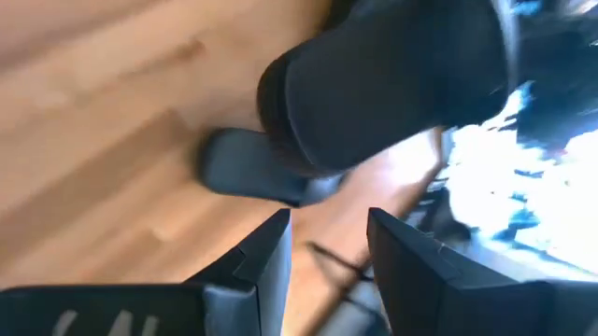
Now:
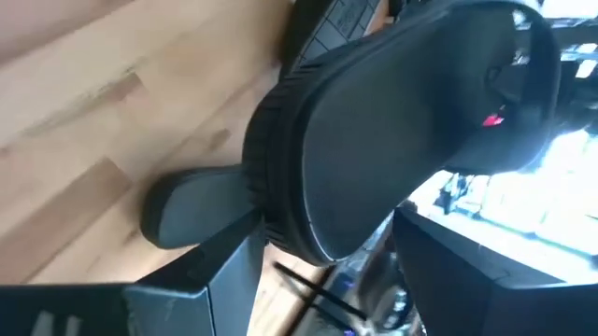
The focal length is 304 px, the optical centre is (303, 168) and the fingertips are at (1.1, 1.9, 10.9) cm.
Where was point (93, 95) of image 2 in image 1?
[168, 55]
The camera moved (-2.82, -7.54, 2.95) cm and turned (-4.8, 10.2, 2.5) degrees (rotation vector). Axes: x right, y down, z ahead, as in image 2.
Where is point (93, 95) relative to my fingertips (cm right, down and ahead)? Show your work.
Match in image 1: (168, 55)
Lens distortion: small
Corrected for the turn = (168, 55) rotated by (4.8, -10.2, -2.5) degrees = (83, 19)
Parallax in y = 19 − 95 = -76 px
Pixels from centre = 19 − 168 = -149 px
Depth = (focal length × move down − pixels from centre × move ahead) / parallax = (304 × (-7.54) − (-149) × 2.95) / (-76) = (-2292.16 − (-439.55)) / (-76) = -1852.61 / (-76) = 24.4 cm
Right of the camera ≈ -17.2 cm
Down from the camera ≈ -5.9 cm
From the fingertips = (right, down, depth) − fingertips = (-17.2, -5.9, 24.4) − (1.1, 1.9, 10.9) = (-18.3, -7.8, 13.5) cm
Would closing now pinch that exact spot? no
